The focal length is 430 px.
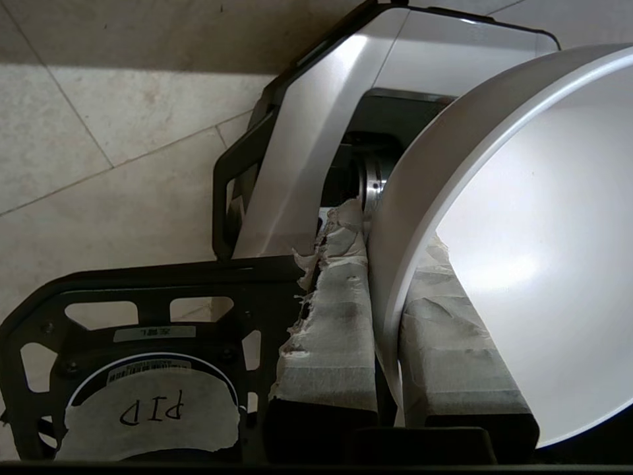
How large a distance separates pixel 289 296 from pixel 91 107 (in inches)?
22.95

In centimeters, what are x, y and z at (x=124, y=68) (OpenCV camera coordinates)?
(-28.8, -25.4, 66.5)

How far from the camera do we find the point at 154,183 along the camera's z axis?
0.758 m

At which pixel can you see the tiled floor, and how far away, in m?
(50, 165), 0.710 m

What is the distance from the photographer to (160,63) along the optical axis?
26.47 inches

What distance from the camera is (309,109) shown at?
51.7 cm

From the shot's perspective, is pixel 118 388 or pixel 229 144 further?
pixel 229 144

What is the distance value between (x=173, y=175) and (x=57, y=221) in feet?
0.693

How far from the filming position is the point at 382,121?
0.536m

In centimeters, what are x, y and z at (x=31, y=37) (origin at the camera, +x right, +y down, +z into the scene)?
(-39.7, -28.0, 62.5)

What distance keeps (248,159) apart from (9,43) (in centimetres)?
38.8

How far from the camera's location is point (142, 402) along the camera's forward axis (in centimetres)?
20.2

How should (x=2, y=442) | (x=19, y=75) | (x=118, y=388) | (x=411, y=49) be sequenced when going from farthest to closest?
(x=2, y=442) → (x=19, y=75) → (x=411, y=49) → (x=118, y=388)

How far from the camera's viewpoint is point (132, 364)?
22.5 cm

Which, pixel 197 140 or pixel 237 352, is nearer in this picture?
pixel 237 352

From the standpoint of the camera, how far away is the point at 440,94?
0.532 metres

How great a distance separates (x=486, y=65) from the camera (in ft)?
1.721

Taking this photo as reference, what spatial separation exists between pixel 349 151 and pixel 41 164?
0.495 meters

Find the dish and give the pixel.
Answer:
[578,238]
